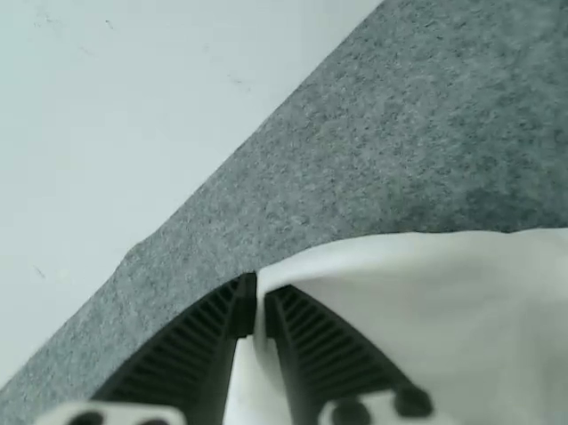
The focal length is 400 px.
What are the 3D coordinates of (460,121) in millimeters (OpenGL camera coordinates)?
(97, 50, -222)

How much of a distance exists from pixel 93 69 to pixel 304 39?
0.14 meters

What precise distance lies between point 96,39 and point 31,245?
6.56 inches

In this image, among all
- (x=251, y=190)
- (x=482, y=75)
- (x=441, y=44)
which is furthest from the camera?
(x=251, y=190)

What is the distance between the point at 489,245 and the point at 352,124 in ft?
0.42

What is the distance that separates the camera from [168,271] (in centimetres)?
31.4

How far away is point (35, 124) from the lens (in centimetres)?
25.5

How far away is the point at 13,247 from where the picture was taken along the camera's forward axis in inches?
11.96

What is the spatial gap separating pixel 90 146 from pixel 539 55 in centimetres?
27.7

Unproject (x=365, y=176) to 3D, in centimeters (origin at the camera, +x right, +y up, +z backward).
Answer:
(4.9, 2.2, -24.4)

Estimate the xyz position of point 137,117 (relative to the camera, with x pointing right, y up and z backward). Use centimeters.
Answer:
(-10.1, 6.5, -27.8)

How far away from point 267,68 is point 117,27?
10.2 centimetres

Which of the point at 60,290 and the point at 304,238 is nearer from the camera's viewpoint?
the point at 304,238

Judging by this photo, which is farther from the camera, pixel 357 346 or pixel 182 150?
pixel 182 150

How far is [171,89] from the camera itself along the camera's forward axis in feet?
0.90

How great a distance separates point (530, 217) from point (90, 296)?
13.52 inches

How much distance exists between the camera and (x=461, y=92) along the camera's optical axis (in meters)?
0.23

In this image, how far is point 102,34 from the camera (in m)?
0.24

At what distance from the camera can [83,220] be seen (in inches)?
12.27

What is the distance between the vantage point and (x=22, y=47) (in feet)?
0.75

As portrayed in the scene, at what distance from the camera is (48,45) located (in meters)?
0.23

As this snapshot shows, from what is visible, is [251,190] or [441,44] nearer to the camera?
[441,44]

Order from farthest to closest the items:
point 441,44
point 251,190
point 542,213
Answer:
point 251,190, point 441,44, point 542,213
